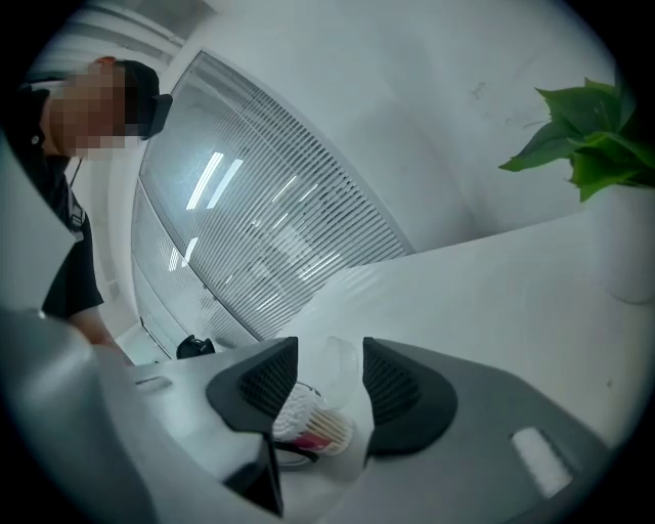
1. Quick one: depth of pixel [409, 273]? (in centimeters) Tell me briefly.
Measured from the camera, pixel [409, 273] is 28.4 cm away.
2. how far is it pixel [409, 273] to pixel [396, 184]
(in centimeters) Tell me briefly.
The Euclidean distance from pixel [409, 273] to pixel [396, 184] measures 37.8 cm.
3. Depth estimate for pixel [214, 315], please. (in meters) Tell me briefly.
In this image, the depth of pixel [214, 315] is roughly 1.005 m.
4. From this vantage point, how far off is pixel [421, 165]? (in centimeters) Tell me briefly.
The distance between the lens and pixel [421, 165] is 45.1 cm.
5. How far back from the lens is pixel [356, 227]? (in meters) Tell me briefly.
Seen from the camera, pixel [356, 227] lies at a depth of 0.602 m.
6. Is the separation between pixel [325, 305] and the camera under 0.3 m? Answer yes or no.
No
